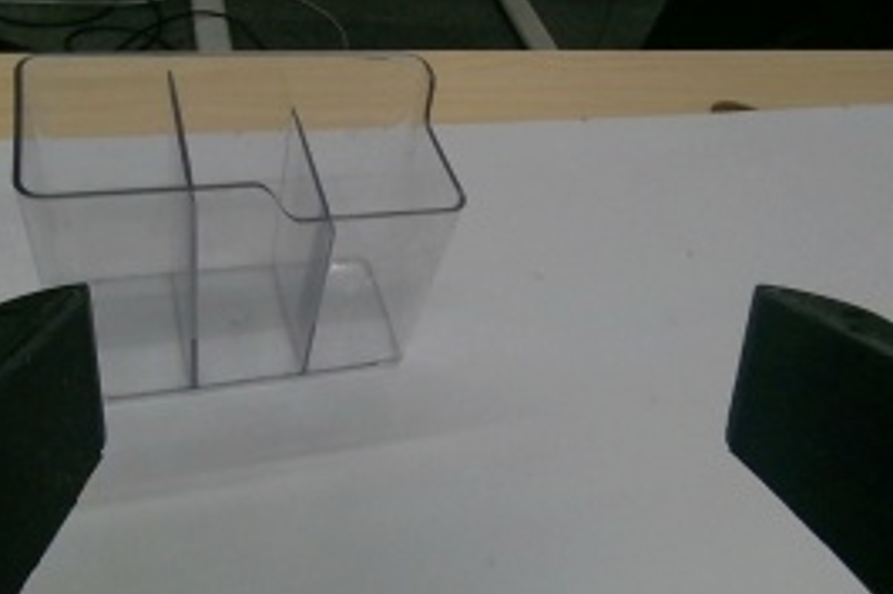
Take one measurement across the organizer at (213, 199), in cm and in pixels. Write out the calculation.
Real size: about 11.5 cm
Edges: (238, 58), (242, 381)
Apparent size = sqrt((242 - 238)^2 + (381 - 58)^2) = 323 px
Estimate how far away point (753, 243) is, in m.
0.38
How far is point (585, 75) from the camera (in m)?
0.49
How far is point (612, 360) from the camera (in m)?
0.32
